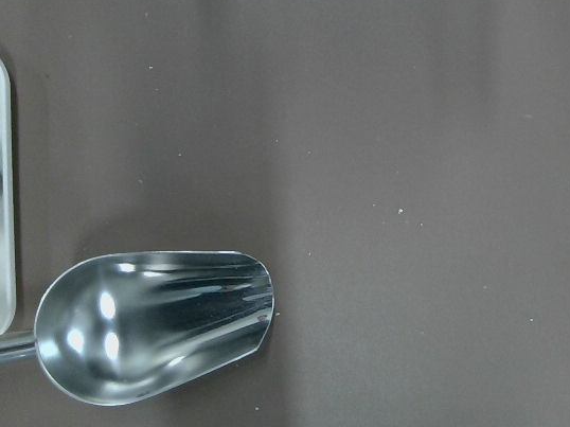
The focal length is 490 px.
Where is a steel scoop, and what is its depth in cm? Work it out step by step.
Pixel: (159, 326)
Edge pixels: (148, 252), (158, 393)
Apparent size = √((158 − 148)² + (393 − 252)²) = 141 px
True size ≈ 9.3 cm
Depth = focal length × true size / apparent size = 490 × 9.3 / 141 = 32.3 cm
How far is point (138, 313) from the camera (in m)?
0.334
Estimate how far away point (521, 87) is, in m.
0.338
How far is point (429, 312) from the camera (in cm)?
34.8
